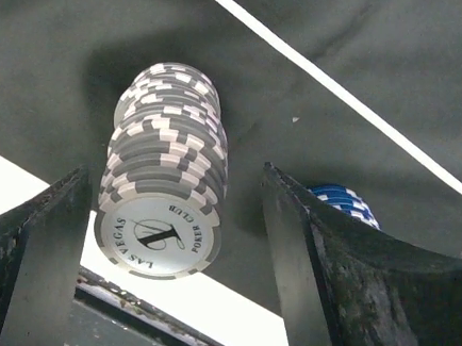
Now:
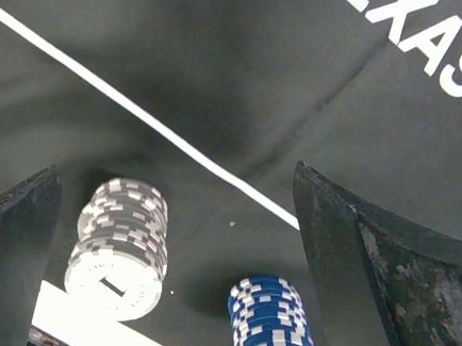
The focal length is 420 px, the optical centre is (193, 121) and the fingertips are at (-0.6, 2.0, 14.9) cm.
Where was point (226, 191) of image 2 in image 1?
[290, 75]
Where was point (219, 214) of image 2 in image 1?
[281, 107]
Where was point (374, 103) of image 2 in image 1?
out of view
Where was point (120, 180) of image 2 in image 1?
[164, 66]
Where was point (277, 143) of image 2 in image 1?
[356, 9]
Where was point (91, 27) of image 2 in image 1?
out of view
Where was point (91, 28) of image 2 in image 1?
out of view
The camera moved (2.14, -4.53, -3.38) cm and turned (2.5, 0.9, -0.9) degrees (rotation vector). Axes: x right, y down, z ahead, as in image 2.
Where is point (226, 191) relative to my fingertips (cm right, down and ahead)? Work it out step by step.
Same point in image 1: (290, 75)
Lens distortion: small
Corrected for the turn = (290, 75) rotated by (-2.5, -0.9, 0.9) degrees = (283, 95)
Disparity in y = 95 − 191 = -96 px
Pixels from centre = 95 − 121 = -26 px
Depth = (focal length × move down − pixels from centre × move ahead) ÷ disparity = (420 × (-4.53) − (-26) × (-3.38)) ÷ (-96) = (-1902.6 − 87.88) ÷ (-96) = -1990.48 ÷ (-96) = 20.7 cm
Right of the camera = (x − centre x) × depth ÷ focal length = (226 − 193) × 20.7 ÷ 420 = 1.6 cm
Down from the camera = (y − centre y) × depth ÷ focal length = (191 − 121) × 20.7 ÷ 420 = 3.5 cm
Offset = (right, down, depth) − fingertips = (1.6, 3.5, 20.7) − (-0.6, 2.0, 14.9) = (2.2, 1.5, 5.8) cm
If I closed now, would that point be between the fingertips? no
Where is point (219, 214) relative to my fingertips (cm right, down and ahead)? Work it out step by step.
Same point in image 1: (281, 107)
Lens distortion: small
Corrected for the turn = (281, 107) rotated by (-2.5, -0.9, 0.9) degrees = (274, 127)
Disparity in y = 127 − 214 = -87 px
Pixels from centre = 127 − 121 = 6 px
Depth = (focal length × move down − pixels from centre × move ahead) ÷ disparity = (420 × (-4.53) − 6 × (-3.38)) ÷ (-87) = (-1902.6 − (-20.28)) ÷ (-87) = -1882.32 ÷ (-87) = 21.6 cm
Right of the camera = (x − centre x) × depth ÷ focal length = (219 − 193) × 21.6 ÷ 420 = 1.3 cm
Down from the camera = (y − centre y) × depth ÷ focal length = (214 − 121) × 21.6 ÷ 420 = 4.8 cm
Offset = (right, down, depth) − fingertips = (1.3, 4.8, 21.6) − (-0.6, 2.0, 14.9) = (1.9, 2.8, 6.7) cm
If I closed now, would that point be between the fingertips? no
